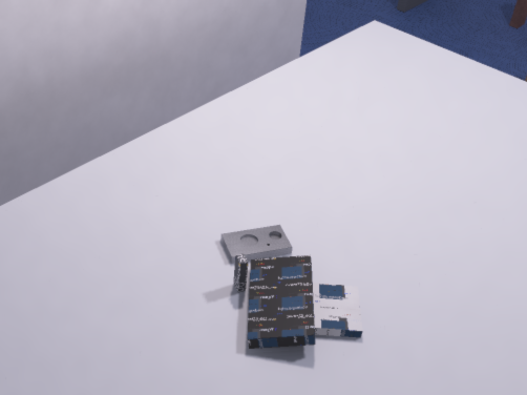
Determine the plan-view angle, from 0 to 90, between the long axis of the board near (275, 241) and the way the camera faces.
67 degrees
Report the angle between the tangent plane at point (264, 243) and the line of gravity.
89 degrees
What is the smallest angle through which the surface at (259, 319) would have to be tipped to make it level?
12 degrees
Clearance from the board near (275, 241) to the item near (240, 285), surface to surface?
1.5 inches
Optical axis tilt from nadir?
53 degrees
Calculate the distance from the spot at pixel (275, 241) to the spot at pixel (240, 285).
4.1 inches
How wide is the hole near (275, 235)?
0.7 inches
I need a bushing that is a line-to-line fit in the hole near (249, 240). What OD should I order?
1.0 inches
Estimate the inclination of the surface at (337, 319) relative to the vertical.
90 degrees
